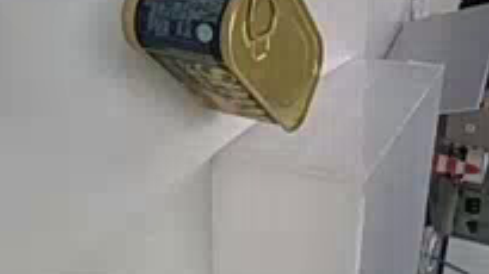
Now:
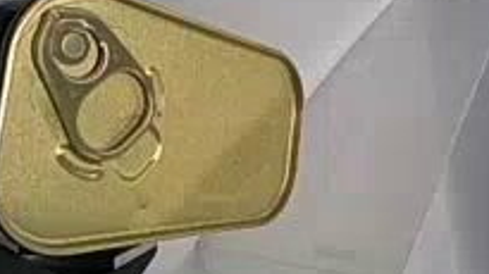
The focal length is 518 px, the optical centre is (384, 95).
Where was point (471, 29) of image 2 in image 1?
[408, 86]
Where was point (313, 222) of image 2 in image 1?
[300, 157]
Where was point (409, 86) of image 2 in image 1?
[364, 106]
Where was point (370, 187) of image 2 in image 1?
[340, 146]
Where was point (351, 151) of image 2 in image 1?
[324, 129]
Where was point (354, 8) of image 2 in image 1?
[326, 53]
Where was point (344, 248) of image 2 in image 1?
[324, 169]
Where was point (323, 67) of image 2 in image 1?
hidden
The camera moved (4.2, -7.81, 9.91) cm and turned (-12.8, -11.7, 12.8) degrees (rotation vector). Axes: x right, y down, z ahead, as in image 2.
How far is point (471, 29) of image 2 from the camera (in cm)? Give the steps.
In image 1: (408, 86)
Lens distortion: small
Without the rotation = (408, 86) rotated by (12.8, 11.7, -12.8) degrees = (502, -52)
Disparity in y = -52 - 29 = -81 px
Pixels from centre = -52 - 95 = -147 px
Depth = (focal length * move down - pixels from centre * move ahead) / disparity = (518 * (-7.81) - (-147) * 9.91) / (-81) = (-4045.58 - (-1456.77)) / (-81) = -2588.81 / (-81) = 32.0 cm
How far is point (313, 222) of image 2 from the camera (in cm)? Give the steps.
In image 1: (300, 157)
Lens distortion: small
Without the rotation = (300, 157) rotated by (12.8, 11.7, -12.8) degrees = (409, 46)
Disparity in y = 46 - 222 = -176 px
Pixels from centre = 46 - 95 = -49 px
Depth = (focal length * move down - pixels from centre * move ahead) / disparity = (518 * (-7.81) - (-49) * 9.91) / (-176) = (-4045.58 - (-485.59)) / (-176) = -3559.99 / (-176) = 20.2 cm
